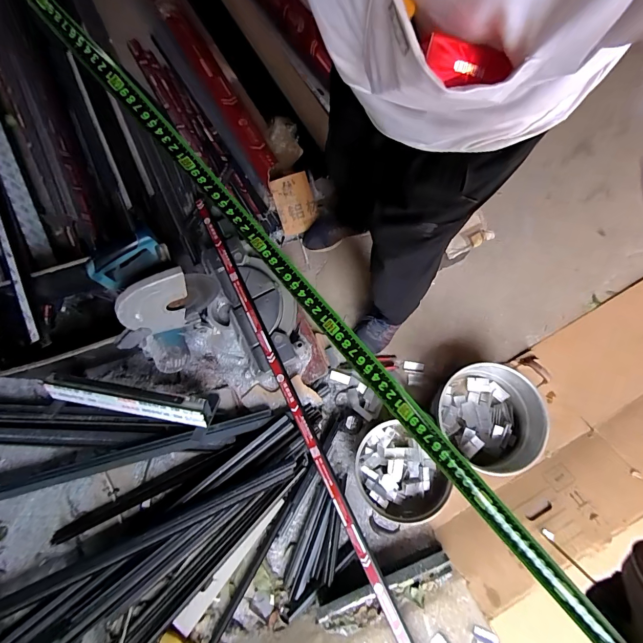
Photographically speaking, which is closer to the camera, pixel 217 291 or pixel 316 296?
pixel 316 296

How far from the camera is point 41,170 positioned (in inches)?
50.38

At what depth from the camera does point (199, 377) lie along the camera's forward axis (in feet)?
3.775

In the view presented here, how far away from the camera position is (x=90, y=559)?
3.404ft

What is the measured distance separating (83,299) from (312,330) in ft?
2.708

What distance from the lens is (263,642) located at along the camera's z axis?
958 mm

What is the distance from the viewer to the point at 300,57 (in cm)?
143.2

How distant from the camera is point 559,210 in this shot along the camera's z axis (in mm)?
1278

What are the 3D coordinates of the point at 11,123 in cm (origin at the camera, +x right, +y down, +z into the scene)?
(-124.8, -79.8, 139.8)

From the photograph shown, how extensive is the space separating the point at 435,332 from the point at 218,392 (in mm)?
742

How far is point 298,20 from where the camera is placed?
142.2 cm

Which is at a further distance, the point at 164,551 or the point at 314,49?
the point at 314,49

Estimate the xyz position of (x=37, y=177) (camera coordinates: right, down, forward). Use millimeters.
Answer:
(-1066, -540, 1302)

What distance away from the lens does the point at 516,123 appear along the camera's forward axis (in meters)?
0.410

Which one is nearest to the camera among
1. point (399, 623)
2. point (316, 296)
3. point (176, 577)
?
point (316, 296)

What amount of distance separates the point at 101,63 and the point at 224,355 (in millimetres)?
934

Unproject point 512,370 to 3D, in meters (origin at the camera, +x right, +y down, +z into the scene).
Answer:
(0.562, 0.145, 1.022)

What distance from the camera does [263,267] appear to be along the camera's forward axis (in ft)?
3.884

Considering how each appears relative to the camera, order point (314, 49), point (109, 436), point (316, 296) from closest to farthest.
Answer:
1. point (316, 296)
2. point (109, 436)
3. point (314, 49)

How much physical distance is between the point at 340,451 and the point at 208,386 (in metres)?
0.479

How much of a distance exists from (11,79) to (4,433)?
4.536ft

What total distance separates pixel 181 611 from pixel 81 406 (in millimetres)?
680

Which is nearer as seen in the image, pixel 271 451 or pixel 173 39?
pixel 271 451
